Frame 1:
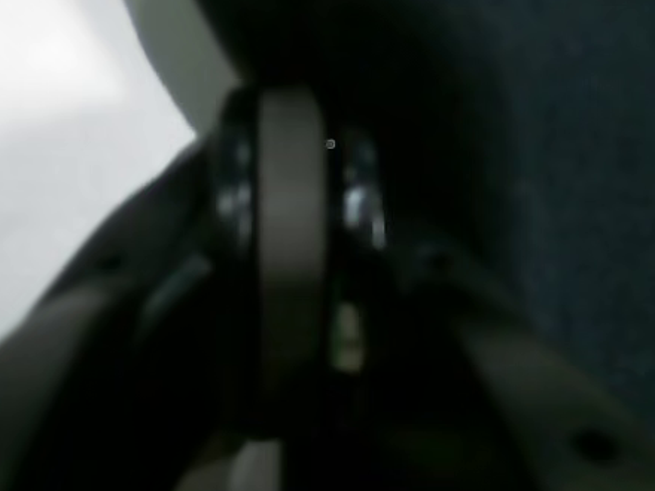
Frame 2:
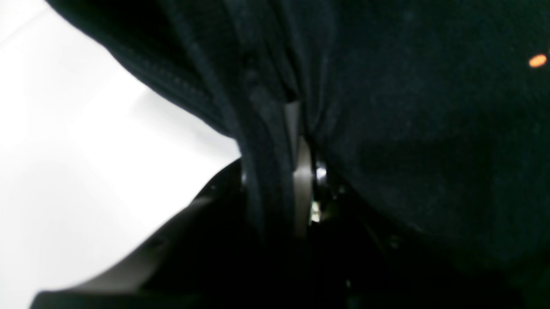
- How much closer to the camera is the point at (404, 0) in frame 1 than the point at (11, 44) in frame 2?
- 1.4 inches
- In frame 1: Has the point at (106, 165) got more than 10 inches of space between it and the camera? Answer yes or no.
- No
